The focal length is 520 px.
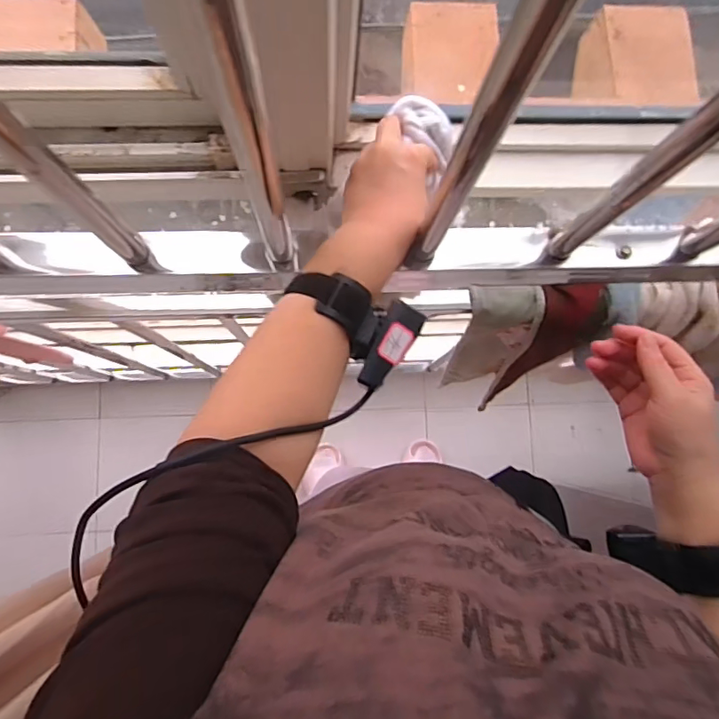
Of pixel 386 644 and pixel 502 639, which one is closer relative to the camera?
pixel 386 644

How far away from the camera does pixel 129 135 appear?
19.55 inches

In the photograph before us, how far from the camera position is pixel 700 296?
0.617 meters

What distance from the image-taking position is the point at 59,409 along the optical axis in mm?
1401

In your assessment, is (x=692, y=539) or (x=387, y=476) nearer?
(x=692, y=539)

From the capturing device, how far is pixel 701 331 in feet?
2.099

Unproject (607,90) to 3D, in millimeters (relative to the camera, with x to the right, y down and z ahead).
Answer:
(755, -817, 1570)

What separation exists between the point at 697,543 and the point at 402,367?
0.938 metres

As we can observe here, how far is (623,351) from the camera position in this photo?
44.7 centimetres

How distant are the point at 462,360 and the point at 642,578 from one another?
558mm

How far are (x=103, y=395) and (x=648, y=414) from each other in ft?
4.487

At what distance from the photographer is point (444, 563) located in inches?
9.85

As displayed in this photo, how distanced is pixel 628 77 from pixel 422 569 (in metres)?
1.764

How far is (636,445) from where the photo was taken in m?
0.440

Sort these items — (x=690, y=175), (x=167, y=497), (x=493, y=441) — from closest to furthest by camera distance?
(x=167, y=497) → (x=690, y=175) → (x=493, y=441)

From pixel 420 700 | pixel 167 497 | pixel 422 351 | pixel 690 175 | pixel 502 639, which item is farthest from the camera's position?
pixel 422 351

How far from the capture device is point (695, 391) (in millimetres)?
406

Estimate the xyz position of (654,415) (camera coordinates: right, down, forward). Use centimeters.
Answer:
(23.6, 4.5, 41.3)

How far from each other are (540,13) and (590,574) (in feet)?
0.855

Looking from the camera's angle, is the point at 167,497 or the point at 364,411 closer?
the point at 167,497

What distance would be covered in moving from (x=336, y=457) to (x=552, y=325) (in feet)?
2.911

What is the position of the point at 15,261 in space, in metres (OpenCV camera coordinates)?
(-0.301, -0.086, 0.452)

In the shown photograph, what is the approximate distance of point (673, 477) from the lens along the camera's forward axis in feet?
1.330
